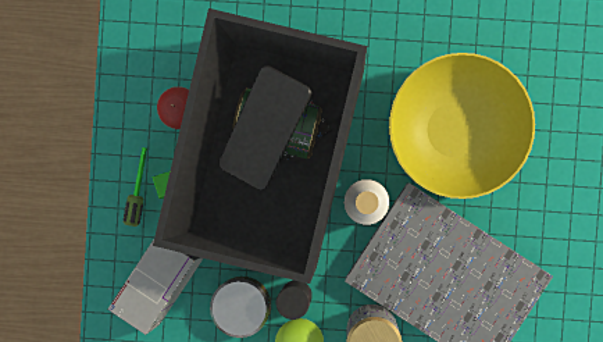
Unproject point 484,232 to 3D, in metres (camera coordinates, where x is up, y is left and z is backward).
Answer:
(-0.088, -0.260, -0.988)

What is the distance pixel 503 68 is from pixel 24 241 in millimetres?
1427

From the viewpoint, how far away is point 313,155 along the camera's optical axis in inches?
40.86

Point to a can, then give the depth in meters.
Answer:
[241,306], 1.008 meters

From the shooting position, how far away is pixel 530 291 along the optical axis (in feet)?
3.219

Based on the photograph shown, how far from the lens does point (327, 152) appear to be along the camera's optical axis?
3.401ft

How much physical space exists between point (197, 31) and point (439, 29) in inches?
13.92

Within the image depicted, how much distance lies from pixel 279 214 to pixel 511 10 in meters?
0.451

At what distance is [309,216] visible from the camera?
3.400ft

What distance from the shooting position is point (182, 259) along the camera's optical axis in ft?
3.206

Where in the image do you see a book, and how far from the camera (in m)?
[448,278], 0.990 m

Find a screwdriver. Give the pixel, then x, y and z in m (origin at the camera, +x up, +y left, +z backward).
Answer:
[135, 199], at (-0.042, 0.238, -1.034)

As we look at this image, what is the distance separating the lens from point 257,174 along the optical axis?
0.940 metres

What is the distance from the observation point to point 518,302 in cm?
98.2

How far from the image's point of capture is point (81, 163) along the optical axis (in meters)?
1.906

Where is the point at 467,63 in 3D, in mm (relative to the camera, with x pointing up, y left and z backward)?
(150, -232, -982)
